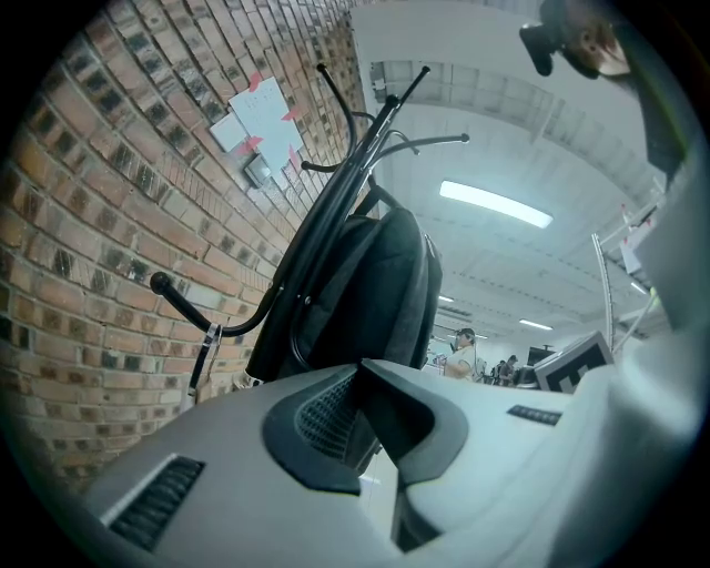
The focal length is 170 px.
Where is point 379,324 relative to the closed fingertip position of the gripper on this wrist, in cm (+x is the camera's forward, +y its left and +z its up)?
(5.8, -1.5, 1.0)

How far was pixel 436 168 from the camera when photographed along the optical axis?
147.0cm

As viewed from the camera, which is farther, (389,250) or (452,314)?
(452,314)

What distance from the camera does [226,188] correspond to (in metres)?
0.355

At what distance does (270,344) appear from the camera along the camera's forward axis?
169 mm

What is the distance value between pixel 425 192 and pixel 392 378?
2263 mm

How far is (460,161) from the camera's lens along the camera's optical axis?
1286 millimetres

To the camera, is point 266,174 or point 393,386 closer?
point 393,386

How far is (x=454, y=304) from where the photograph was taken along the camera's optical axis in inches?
161.40

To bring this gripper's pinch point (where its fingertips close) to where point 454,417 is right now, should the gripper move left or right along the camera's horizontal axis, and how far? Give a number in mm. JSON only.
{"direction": "right", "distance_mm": 28}

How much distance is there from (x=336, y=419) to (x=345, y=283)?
0.134 metres

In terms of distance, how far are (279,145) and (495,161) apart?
1.834 metres

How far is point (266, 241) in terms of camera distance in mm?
557

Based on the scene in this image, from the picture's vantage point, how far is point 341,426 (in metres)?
0.081

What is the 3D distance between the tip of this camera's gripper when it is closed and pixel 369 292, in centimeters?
8.1

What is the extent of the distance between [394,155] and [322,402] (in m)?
2.059

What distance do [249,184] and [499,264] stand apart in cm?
353.8

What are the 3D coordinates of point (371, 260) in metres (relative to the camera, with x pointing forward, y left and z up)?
(0.190, -0.016, 0.026)

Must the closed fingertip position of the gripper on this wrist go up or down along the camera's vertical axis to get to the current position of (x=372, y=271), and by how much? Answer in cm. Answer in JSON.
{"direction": "up", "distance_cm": 6.6}

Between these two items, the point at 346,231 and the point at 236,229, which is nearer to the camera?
the point at 346,231

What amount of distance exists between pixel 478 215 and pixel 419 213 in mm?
796

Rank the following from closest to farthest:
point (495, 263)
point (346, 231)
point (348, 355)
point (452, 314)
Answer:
point (348, 355), point (346, 231), point (495, 263), point (452, 314)

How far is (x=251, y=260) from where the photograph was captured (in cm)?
51.7

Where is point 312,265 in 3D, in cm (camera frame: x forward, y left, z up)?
(19.9, 5.5, 2.0)

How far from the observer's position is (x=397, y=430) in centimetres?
6.7

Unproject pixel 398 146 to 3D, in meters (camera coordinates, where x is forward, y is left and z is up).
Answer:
(0.267, -0.080, 0.262)

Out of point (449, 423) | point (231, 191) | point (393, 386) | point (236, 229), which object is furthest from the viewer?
point (236, 229)
